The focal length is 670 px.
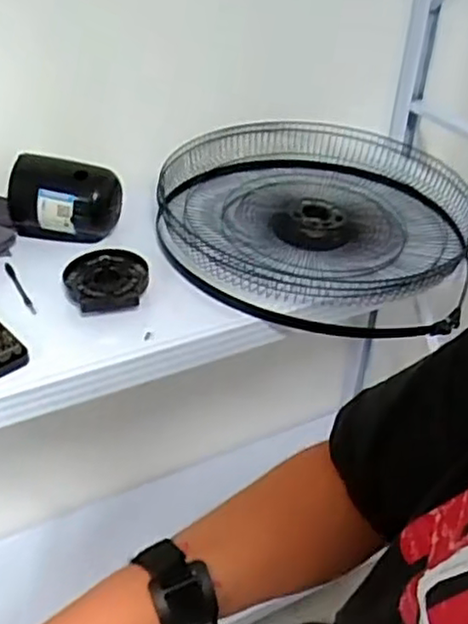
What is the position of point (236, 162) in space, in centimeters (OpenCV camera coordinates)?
(0.4, -27.1, 121.8)

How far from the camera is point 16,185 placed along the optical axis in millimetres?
1023

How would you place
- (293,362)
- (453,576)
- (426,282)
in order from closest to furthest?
(453,576)
(426,282)
(293,362)

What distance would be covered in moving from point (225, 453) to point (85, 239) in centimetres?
82.7

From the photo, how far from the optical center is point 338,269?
1.00 m

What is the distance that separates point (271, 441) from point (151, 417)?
0.39 meters

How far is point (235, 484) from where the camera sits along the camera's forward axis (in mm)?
1724

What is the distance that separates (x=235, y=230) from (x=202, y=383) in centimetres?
52.4

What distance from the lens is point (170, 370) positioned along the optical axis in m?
0.88

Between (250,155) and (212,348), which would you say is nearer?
(212,348)

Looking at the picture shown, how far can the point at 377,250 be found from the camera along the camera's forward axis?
1.05 metres

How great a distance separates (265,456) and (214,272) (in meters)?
0.91

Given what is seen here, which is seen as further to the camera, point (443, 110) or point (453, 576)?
point (443, 110)

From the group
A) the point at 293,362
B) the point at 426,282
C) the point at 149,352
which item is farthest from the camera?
the point at 293,362

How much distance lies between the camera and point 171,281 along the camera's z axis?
95.0 centimetres

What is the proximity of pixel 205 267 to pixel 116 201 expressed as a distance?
0.18m

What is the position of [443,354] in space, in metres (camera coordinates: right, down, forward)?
(0.117, 0.024, 0.374)

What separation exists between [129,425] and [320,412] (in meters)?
0.54

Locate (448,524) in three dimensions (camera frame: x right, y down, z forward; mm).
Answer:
(104, 103, 323)

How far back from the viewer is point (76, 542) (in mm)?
1634

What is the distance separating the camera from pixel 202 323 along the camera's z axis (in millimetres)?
896

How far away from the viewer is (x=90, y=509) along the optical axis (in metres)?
1.58

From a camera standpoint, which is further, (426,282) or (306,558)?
(426,282)
